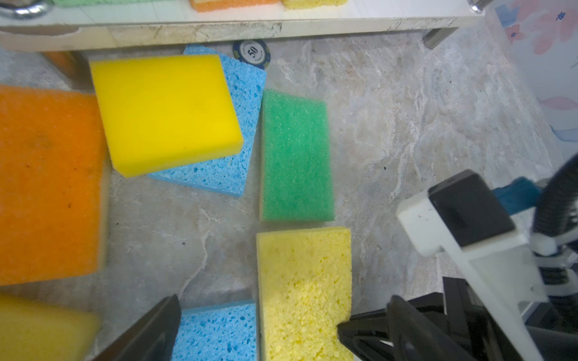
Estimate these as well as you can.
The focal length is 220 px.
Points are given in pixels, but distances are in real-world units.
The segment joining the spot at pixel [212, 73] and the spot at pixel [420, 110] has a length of 29.1 centimeters.
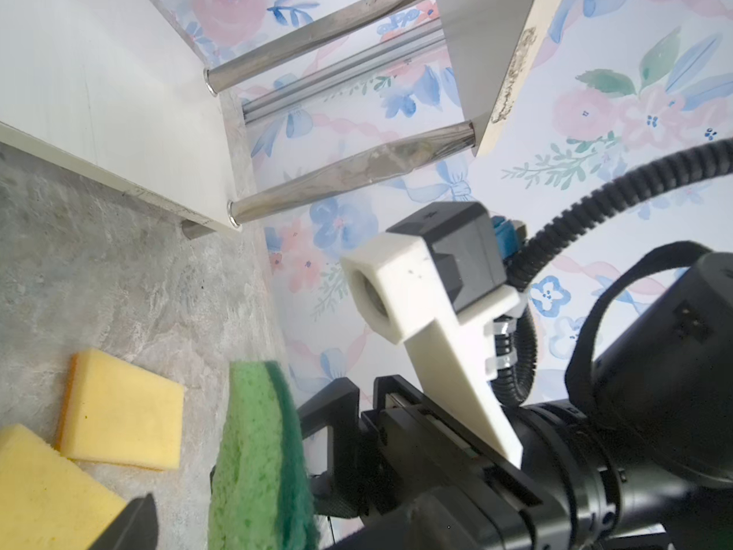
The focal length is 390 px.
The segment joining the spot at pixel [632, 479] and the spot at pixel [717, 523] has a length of 4.4 centimeters.
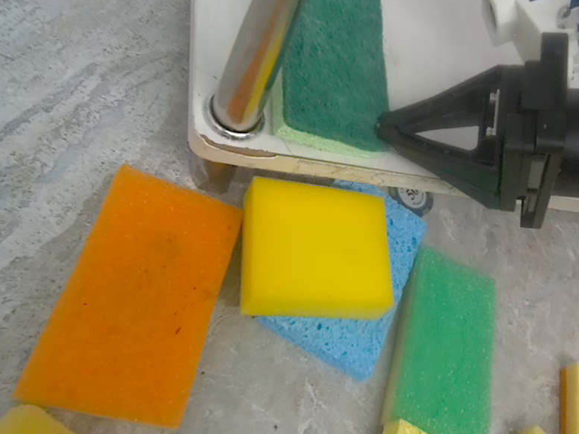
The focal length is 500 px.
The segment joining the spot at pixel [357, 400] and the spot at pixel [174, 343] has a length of 11.2 centimeters.
